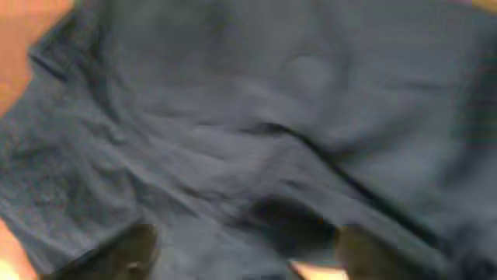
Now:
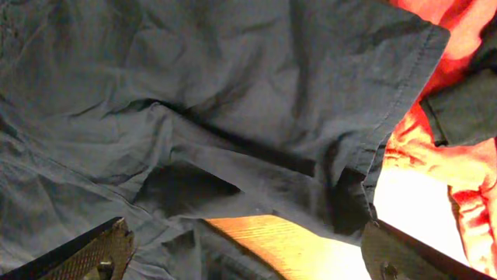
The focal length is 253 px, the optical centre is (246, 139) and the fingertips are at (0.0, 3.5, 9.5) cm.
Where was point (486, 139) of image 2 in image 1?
out of view
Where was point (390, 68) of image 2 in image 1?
out of view
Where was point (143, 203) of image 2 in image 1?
[237, 230]
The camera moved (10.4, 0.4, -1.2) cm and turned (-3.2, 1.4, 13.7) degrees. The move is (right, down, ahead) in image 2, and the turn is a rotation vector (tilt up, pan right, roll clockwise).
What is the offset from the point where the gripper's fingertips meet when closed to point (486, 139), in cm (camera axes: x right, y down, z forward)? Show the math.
Same point in image 1: out of view, so can't triangulate
Depth by eye: about 18.0 cm
Right of the camera: about 17.3 cm
Down from the camera: about 0.0 cm
From the fingertips = (right, down, depth) - fingertips = (17.3, 0.0, 18.0) - (0.0, 3.5, 9.5) = (17.3, -3.5, 8.5) cm
Would closing now pinch that exact spot? no
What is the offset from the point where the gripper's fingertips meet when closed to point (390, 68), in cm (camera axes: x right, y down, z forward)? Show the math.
Same point in image 1: out of view, so can't triangulate
Depth by eye: about 19.2 cm
Right of the camera: about 11.1 cm
Down from the camera: about -5.5 cm
From the fingertips = (right, down, depth) - fingertips = (11.1, -5.5, 19.2) - (0.0, 3.5, 9.5) = (11.1, -9.0, 9.7) cm
Would closing now pinch that exact spot? no
